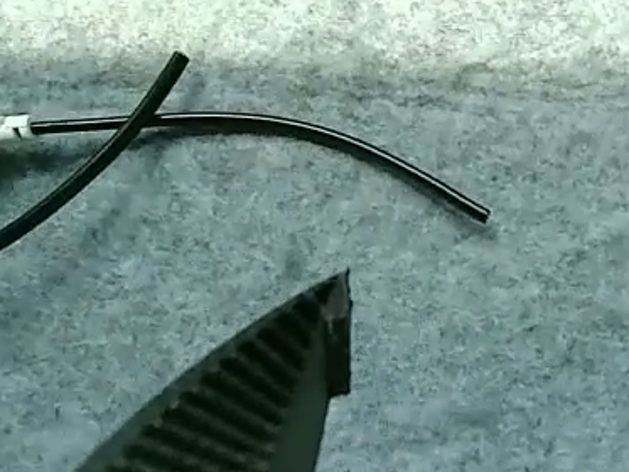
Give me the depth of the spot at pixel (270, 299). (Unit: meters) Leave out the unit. 0.21
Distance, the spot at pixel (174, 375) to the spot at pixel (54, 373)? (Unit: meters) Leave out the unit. 0.03
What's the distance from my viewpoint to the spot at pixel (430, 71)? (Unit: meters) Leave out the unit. 0.20
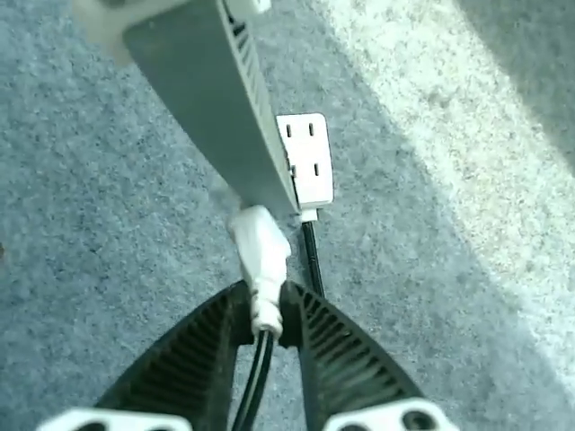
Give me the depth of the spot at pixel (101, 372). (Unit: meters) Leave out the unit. 0.20
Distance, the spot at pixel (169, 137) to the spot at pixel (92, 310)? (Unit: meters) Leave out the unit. 0.10
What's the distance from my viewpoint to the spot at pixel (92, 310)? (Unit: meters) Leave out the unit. 0.20
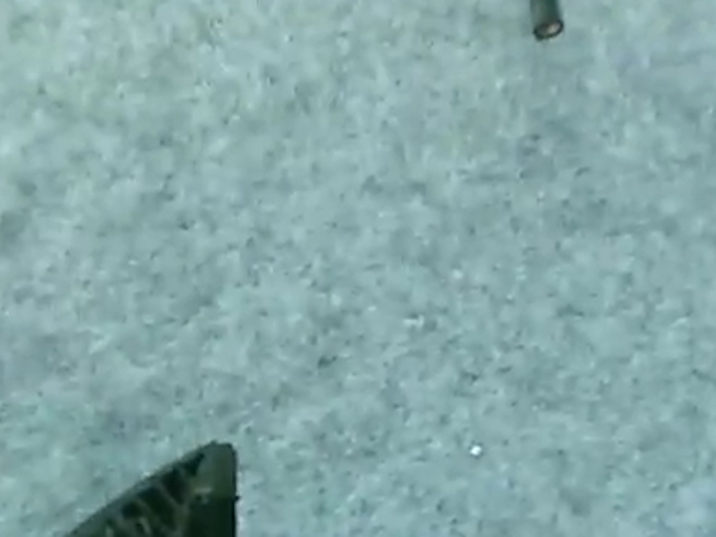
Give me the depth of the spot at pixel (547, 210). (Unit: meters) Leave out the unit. 0.18
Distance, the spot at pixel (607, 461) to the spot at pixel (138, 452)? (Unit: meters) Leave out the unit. 0.09
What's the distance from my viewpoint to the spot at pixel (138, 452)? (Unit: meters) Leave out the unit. 0.15
